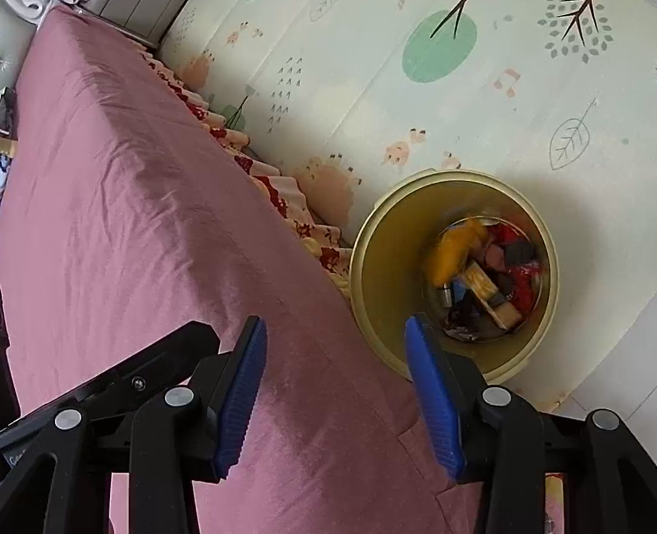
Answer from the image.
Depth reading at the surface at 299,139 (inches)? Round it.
Its depth is about 36 inches.
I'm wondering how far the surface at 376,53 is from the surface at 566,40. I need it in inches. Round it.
The distance is about 18 inches.
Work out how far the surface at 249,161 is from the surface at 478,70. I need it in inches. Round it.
roughly 20 inches
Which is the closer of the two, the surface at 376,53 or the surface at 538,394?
That's the surface at 538,394.
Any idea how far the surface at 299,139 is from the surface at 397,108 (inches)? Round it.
Just about 10 inches.
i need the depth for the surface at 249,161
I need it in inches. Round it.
30 inches.
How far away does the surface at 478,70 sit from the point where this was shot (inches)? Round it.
Somewhere near 27 inches.
